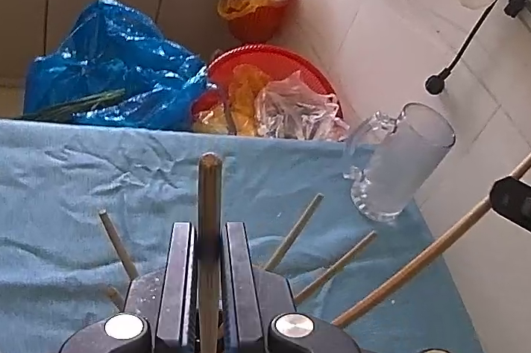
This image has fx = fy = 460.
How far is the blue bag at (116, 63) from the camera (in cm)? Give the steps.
Real span ~ 30.2 cm
Edges: (43, 56), (206, 72)
Apparent span = sqrt((206 - 43)**2 + (72 - 56)**2) = 164 px
Distance from the camera = focal length * real span / apparent span = 460 * 30.2 / 164 = 84.7 cm
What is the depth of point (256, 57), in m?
1.024
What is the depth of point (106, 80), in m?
0.883
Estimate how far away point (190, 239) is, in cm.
11.3
